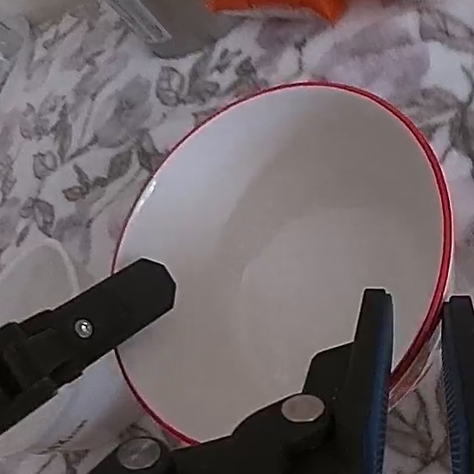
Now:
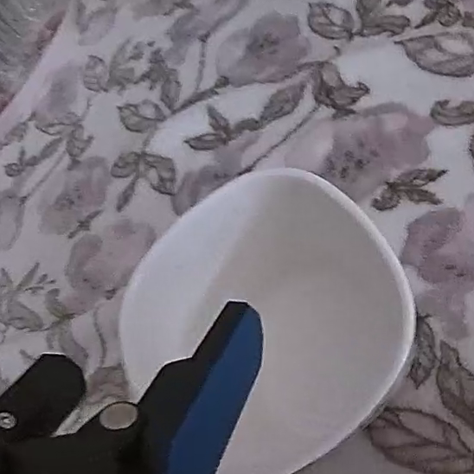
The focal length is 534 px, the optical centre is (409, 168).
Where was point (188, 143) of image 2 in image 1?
[65, 193]
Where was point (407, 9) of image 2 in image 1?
[222, 76]
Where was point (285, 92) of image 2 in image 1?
[121, 156]
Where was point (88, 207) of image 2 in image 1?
[5, 239]
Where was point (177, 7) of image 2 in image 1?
[86, 63]
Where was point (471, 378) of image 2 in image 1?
hidden
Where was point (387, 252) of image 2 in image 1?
hidden
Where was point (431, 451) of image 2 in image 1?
hidden
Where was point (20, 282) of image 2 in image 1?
out of view
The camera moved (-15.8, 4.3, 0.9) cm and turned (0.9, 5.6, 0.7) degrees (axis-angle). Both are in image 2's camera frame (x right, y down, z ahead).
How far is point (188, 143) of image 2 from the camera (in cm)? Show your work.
Match in image 1: (65, 193)
Lens distortion: too large to triangulate
Estimated depth ≈ 30.6 cm
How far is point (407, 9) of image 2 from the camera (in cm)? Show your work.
Match in image 1: (222, 76)
Lens distortion: too large to triangulate
Estimated depth ≈ 31.9 cm
